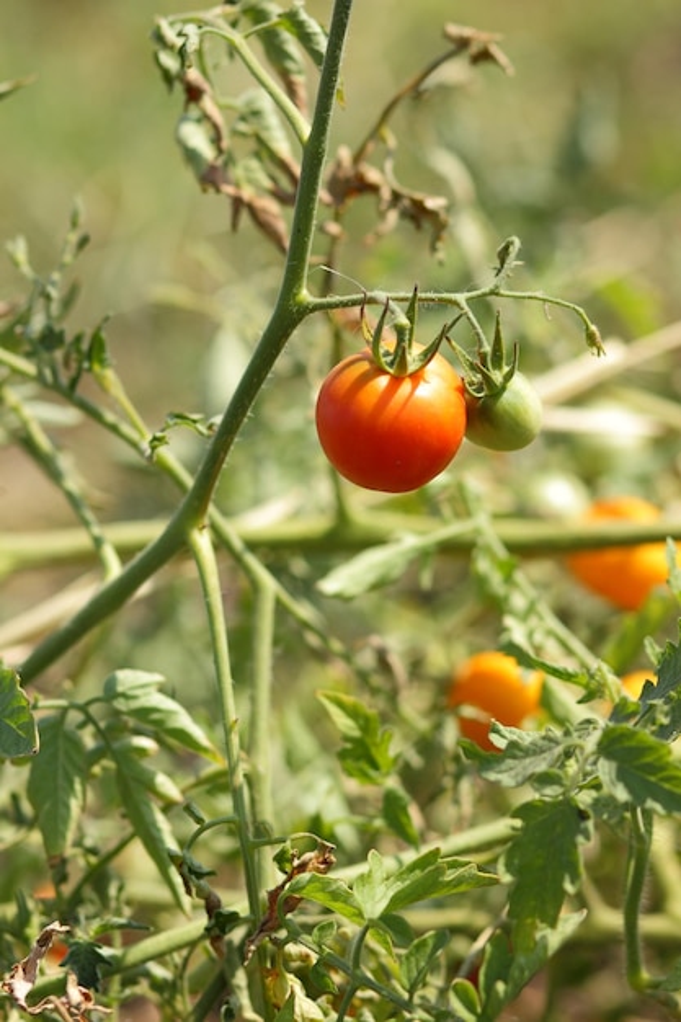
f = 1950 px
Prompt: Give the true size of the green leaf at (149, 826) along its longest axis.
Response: 60 millimetres.

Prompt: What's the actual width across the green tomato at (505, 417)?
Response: 26 millimetres.

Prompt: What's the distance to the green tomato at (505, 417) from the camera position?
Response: 624 millimetres.

